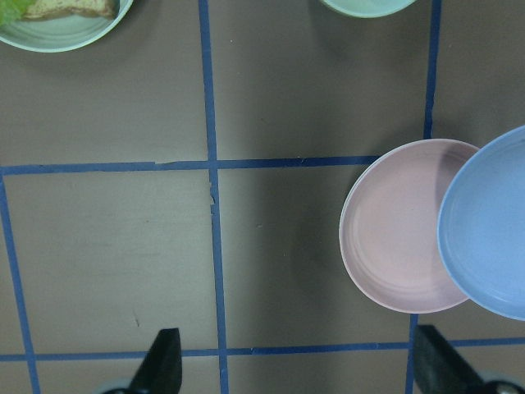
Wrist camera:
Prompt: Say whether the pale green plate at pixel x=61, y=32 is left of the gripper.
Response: yes

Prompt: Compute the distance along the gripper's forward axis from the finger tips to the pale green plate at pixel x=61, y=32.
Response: Estimated 25.0 cm.

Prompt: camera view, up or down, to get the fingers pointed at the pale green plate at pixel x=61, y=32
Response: Shift up.

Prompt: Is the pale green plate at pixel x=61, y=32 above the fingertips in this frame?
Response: Yes.

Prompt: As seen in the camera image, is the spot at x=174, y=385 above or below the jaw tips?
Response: The spot at x=174, y=385 appears below the jaw tips in the camera image.

